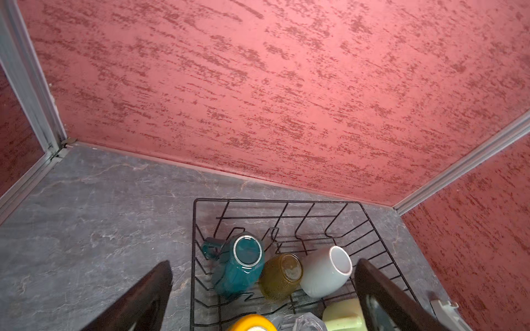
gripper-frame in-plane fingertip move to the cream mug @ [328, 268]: right 0.125 m, then down 0.238 m
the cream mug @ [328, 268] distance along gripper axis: 0.170 m
